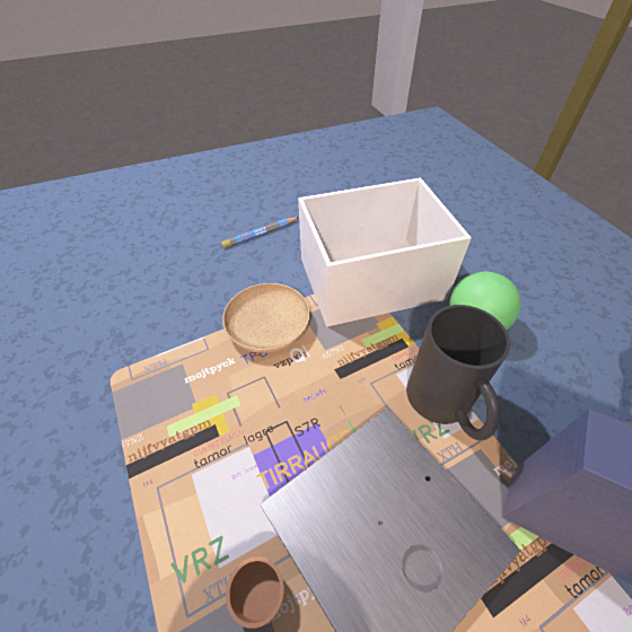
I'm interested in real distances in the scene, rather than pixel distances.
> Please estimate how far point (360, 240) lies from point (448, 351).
Approximately 215 millimetres
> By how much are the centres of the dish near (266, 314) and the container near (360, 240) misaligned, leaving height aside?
Approximately 154 millimetres
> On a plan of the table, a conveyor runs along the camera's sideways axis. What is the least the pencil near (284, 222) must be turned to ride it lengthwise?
Approximately 31°
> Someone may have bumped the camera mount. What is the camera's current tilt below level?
Approximately 50°
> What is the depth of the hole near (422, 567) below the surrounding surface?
Approximately 6 millimetres
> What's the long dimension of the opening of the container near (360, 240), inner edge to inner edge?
Approximately 153 millimetres
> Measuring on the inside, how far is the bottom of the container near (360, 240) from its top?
Approximately 95 millimetres
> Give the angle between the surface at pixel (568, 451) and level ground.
Approximately 90°
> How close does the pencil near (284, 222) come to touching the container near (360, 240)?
Approximately 77 millimetres
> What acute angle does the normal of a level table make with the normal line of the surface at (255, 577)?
Approximately 0°
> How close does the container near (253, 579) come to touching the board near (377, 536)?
Approximately 13 millimetres
